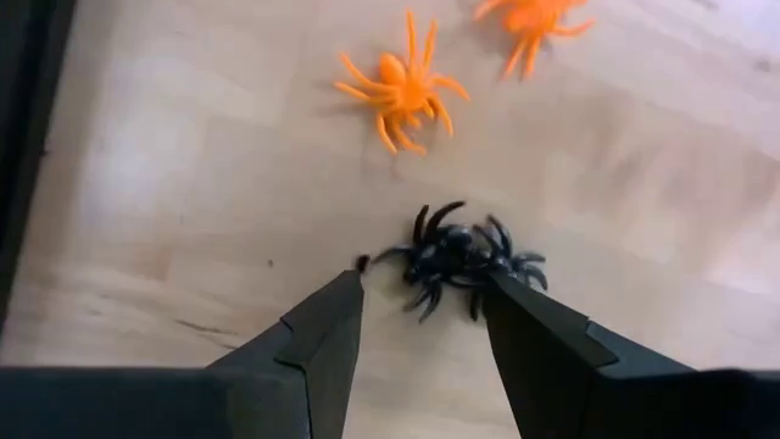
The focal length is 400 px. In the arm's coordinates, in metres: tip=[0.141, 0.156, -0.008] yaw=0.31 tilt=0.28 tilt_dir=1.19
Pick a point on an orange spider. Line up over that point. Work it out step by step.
Orange spider: pixel (405, 96)
Spot straight below the gripper: (427, 290)
Error right in the image ~ -0.007 m
Error up in the image ~ 0.051 m
Image right, in the arm's axes = (cos(yaw), sin(yaw)) = (cos(0.31), sin(0.31)) = (0.952, 0.305)
Image up, in the arm's axes = (-sin(yaw), cos(yaw)) = (-0.305, 0.952)
Move = error right * image right + error up * image up = -0.007 * (0.952, 0.305) + 0.051 * (-0.305, 0.952) = (-0.022, 0.046) m
Target = tip + move = (0.141, 0.156) + (-0.022, 0.046) = (0.119, 0.202) m
Length of the move = sqrt((-0.022)**2 + 0.046**2) = 0.051 m
Lined up already (within 0.02 m)? 0.051 >= 0.02, so no
